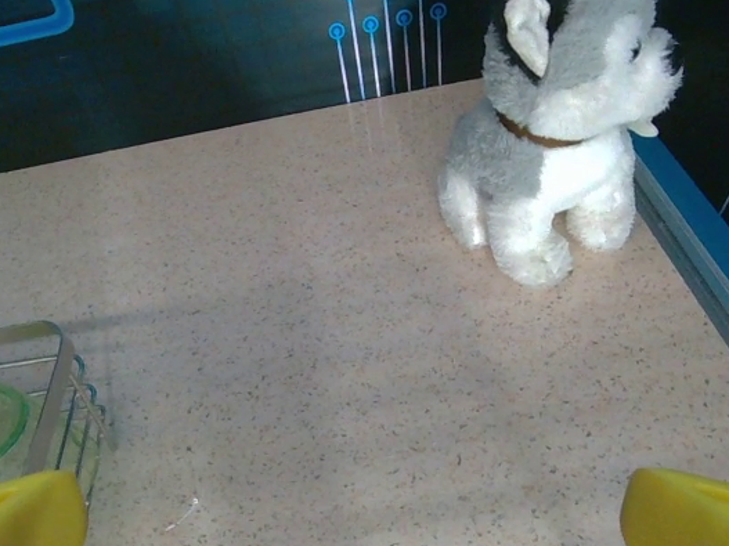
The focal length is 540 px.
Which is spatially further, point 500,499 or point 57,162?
point 57,162

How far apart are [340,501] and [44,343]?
307 millimetres

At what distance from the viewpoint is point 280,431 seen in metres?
0.383

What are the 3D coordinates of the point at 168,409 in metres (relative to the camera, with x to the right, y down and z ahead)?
(-0.151, 0.105, 0.406)

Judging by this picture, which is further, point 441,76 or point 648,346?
point 441,76

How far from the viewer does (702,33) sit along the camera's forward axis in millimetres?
474

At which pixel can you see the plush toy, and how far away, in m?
(563, 126), 0.346 m

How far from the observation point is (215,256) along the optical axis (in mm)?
512

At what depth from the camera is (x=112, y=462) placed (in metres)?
0.383

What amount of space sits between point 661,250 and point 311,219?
1.004 ft

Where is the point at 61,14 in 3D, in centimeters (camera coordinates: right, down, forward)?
(-30.8, -26.3, 54.6)

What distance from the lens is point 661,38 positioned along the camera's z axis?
32.8 cm

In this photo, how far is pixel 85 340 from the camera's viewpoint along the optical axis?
0.462 meters

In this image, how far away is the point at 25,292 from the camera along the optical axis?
513mm

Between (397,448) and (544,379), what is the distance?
0.380 ft

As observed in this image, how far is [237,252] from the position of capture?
0.512m

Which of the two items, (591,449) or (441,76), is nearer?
(591,449)

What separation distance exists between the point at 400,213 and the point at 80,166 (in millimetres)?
404
